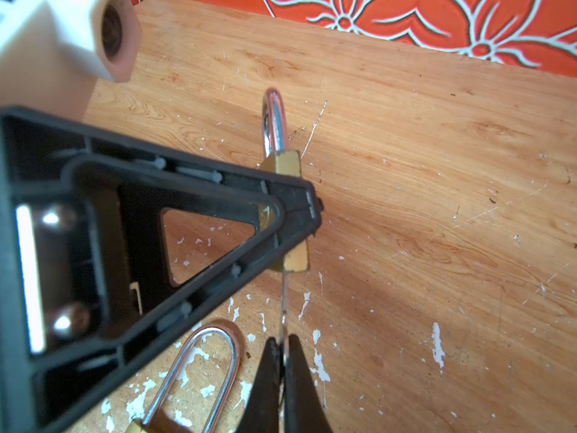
which of the held padlock at <290, 165> and the long shackle at <206, 374> does the camera see from farther away
Use a full sentence.
Answer: In this photo, of the held padlock at <290, 165> and the long shackle at <206, 374>, the more distant one is the long shackle.
which of the point at <250, 49> and the point at <263, 251> does the camera see from farther away
Use a full sentence.
Answer: In this photo, of the point at <250, 49> and the point at <263, 251>, the more distant one is the point at <250, 49>.
which of the point at <358, 353> and the point at <338, 21> does the camera see from farther away
Use a full sentence.
Answer: In this photo, of the point at <358, 353> and the point at <338, 21>, the more distant one is the point at <338, 21>.
which of the point at <503, 349> and the point at <223, 90> does the camera see from farther away
Use a full sentence.
Answer: In this photo, of the point at <503, 349> and the point at <223, 90>, the more distant one is the point at <223, 90>.
Can you tell how far the point at <308, 347> is from the camera, in centimeters? Round it. Use a full sentence.
Answer: Along the camera's viewing axis, the point at <308, 347> is 19 cm out.
